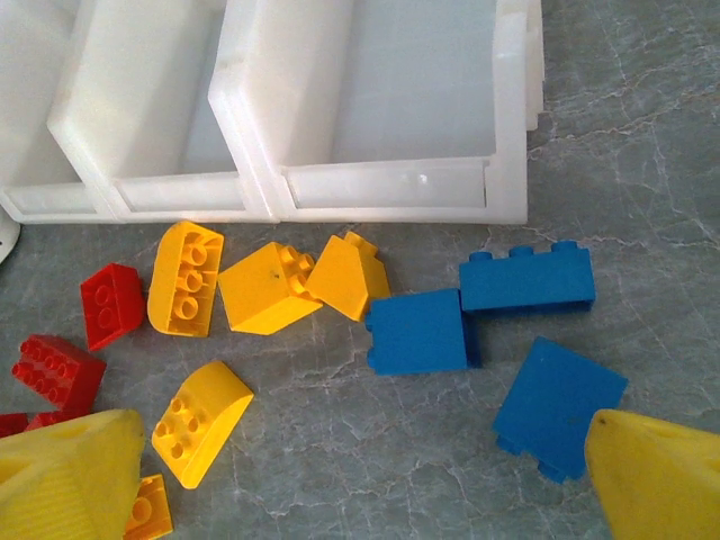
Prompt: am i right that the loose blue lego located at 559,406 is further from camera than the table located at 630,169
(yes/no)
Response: no

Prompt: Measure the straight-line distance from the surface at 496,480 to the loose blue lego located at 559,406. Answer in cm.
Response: around 5.3 centimetres

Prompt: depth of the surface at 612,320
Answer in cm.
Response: around 17.8 centimetres

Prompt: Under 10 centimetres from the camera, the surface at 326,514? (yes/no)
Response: no

